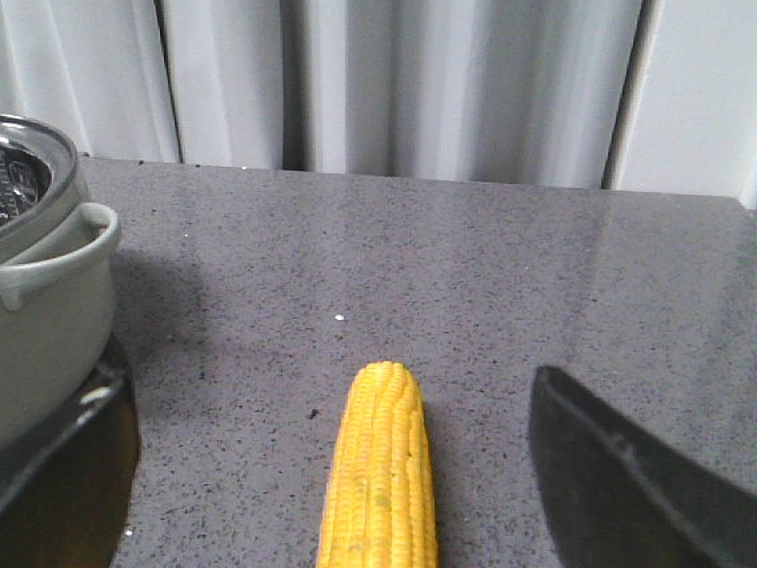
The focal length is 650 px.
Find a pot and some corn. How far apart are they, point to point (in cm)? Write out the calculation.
Pot: pixel (8, 294), depth ≈ 31.3 cm
Corn: pixel (379, 500), depth ≈ 28.3 cm
Difference across the image ≈ 19.5 cm
Depth difference = 31.3 - 28.3 = 3.0 cm
Distance = √(difference across the image² + depth difference²) = √(19.5² + 3.0²) = 19.7 cm
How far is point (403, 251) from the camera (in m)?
0.559
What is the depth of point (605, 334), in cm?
46.0
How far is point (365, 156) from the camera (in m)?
0.717
